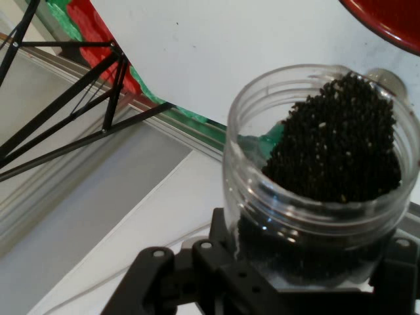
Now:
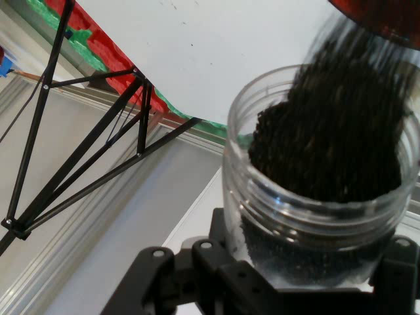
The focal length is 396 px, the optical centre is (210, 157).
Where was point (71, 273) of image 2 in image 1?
[13, 245]
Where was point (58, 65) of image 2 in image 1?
[31, 26]
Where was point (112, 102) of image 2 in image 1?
[81, 75]
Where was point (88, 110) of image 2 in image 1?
[55, 80]
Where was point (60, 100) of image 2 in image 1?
[27, 65]
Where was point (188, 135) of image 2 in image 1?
[156, 120]
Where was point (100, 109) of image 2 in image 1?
[67, 80]
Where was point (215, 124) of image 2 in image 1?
[187, 113]
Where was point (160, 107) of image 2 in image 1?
[132, 88]
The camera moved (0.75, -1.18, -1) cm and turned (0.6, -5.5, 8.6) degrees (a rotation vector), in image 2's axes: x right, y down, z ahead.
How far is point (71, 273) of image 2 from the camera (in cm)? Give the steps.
In image 1: (13, 245)
Lens distortion: small
Without the rotation = (13, 245) rotated by (-0.6, 5.5, -8.6) degrees = (73, 270)
Shift in y = 270 − 273 = -3 px, too small to triangulate
Estimated depth ≈ 103.8 cm
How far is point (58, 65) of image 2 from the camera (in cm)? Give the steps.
In image 1: (31, 26)
Lens distortion: small
Without the rotation = (31, 26) rotated by (-0.6, 5.5, -8.6) degrees = (59, 60)
Shift in y = 60 − 65 = -5 px, too small to triangulate
Estimated depth ≈ 118.6 cm
